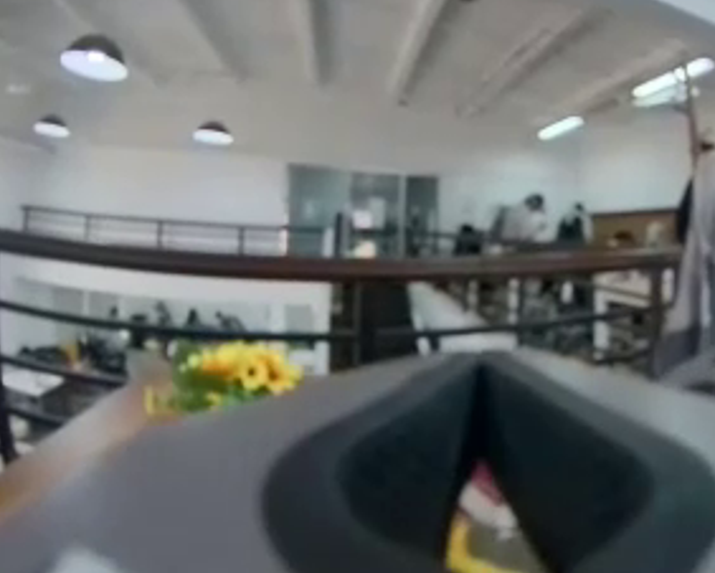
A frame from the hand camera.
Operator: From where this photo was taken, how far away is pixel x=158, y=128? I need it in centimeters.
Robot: I'd say 601.1 cm.
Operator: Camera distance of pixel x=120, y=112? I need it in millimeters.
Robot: Estimated at 5942 mm.
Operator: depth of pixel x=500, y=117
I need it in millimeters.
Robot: Looks like 5882 mm.
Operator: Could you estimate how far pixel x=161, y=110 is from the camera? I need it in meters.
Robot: Roughly 5.952 m.
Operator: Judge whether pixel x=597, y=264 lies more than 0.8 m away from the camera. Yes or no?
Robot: yes
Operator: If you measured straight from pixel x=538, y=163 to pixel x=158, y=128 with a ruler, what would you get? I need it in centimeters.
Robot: I get 651.5 cm.
